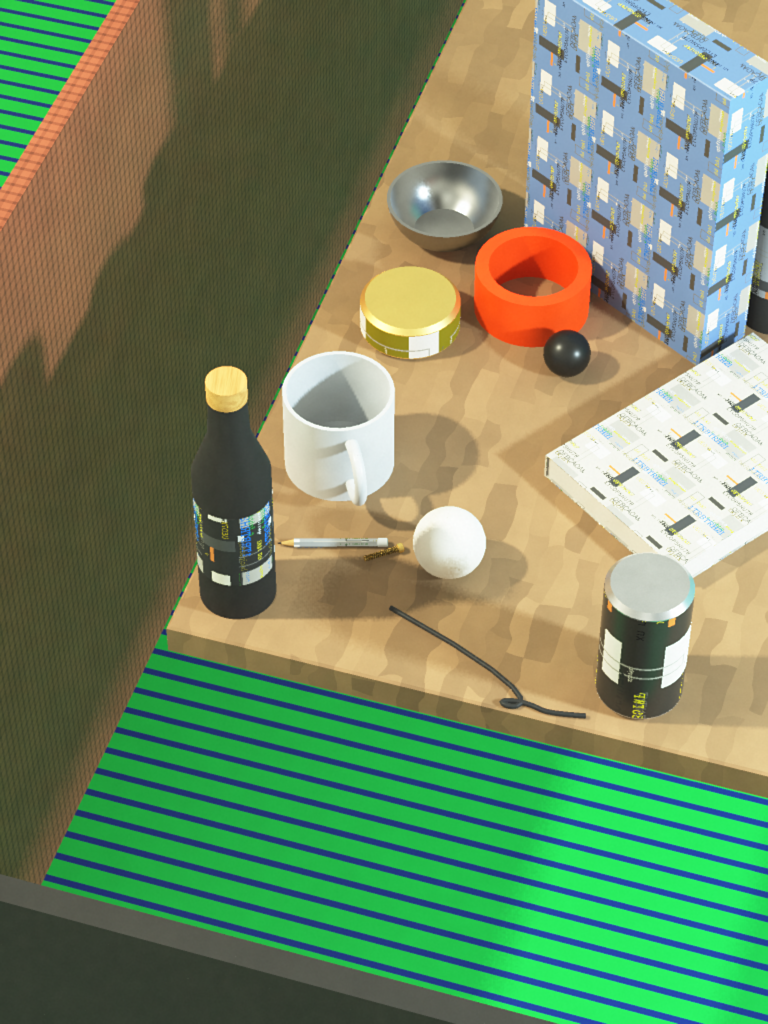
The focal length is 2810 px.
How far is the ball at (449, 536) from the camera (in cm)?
218.6
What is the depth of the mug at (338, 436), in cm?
226.3
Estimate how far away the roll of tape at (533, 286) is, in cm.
236.6
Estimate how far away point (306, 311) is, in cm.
336.2
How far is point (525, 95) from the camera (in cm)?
260.2
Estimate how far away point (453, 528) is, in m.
2.164
